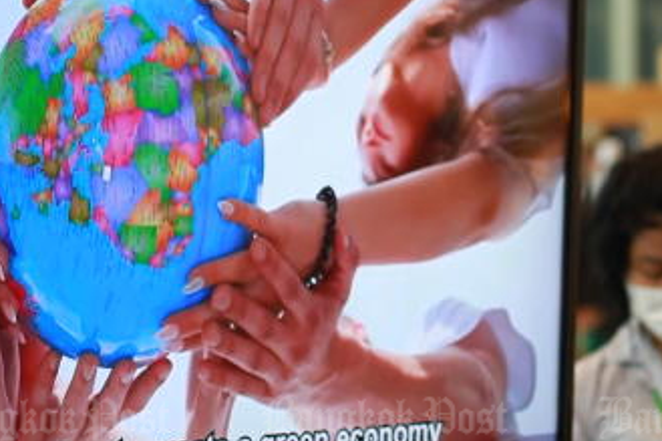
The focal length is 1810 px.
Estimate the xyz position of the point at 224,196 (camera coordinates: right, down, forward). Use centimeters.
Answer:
(-14, -3, 245)

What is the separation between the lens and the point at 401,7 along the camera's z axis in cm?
259

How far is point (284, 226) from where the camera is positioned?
2505mm

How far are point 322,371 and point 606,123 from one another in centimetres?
1035

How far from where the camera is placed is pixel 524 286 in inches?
107

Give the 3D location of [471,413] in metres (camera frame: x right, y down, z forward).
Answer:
(0.21, 0.29, 2.69)

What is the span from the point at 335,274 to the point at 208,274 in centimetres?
20

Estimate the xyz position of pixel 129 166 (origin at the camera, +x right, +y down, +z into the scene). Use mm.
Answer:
(-262, -71, 2362)

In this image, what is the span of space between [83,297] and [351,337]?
42 cm

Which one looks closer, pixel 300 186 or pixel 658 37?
pixel 300 186

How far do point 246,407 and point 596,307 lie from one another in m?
1.15

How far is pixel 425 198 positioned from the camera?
8.62 feet

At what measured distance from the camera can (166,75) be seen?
2.39 m

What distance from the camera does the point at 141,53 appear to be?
2.38 m

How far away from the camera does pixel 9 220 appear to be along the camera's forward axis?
2.29 meters

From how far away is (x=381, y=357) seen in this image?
2.60 meters

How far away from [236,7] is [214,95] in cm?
13

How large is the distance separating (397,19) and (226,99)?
302 mm

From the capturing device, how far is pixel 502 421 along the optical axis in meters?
2.71

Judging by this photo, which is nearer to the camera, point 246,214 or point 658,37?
point 246,214

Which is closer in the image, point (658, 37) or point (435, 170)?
point (435, 170)
